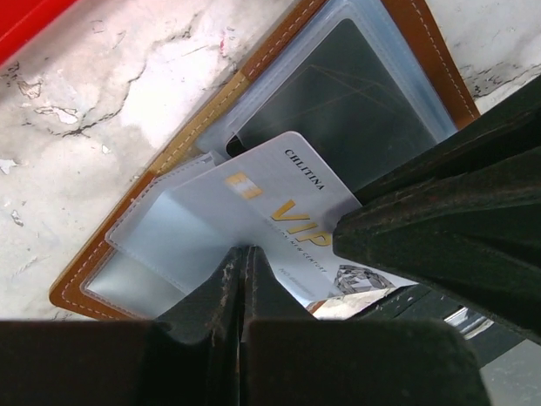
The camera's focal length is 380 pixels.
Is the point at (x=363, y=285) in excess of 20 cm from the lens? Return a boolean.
false
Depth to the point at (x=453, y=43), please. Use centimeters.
14.4 cm
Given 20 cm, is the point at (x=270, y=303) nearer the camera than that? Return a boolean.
true
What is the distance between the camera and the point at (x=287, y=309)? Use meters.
0.085 m
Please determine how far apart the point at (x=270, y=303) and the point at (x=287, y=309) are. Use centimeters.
0.5 cm
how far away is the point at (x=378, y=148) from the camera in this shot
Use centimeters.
14.0 cm
